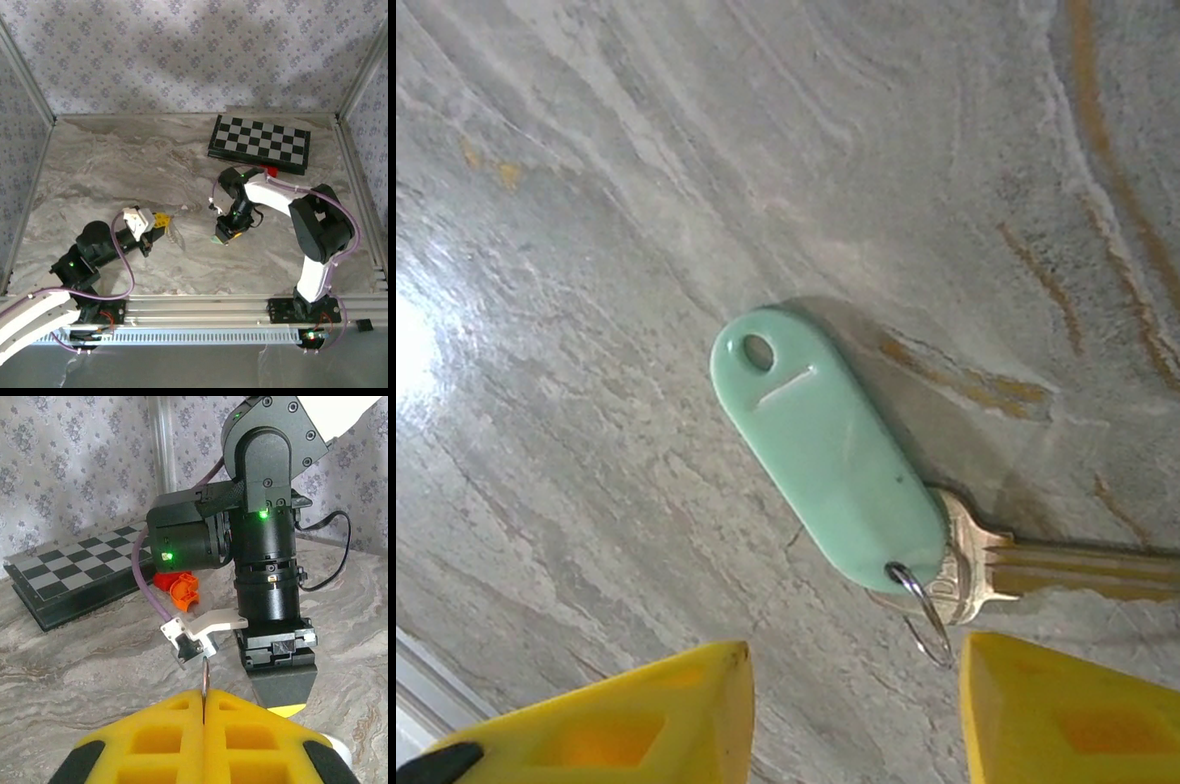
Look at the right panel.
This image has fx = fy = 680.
Compute the up-down displacement of the teal-green tag at (827, 446) from the gripper's pointing axis in the gripper frame.
Options: down by 2 cm | up by 2 cm
-> up by 2 cm
What's the left-right, up-down, front-back correction to get the jaws on the pale brass blade at (1081, 573)?
Options: left by 3 cm, up by 1 cm, forward by 1 cm | right by 3 cm, up by 1 cm, forward by 1 cm
-> right by 3 cm, up by 1 cm, forward by 1 cm
how much further forward from the jaw tips to the teal-green tag at (827, 446)
(Unit: centimeters) No need to be exact.
-> 2 cm
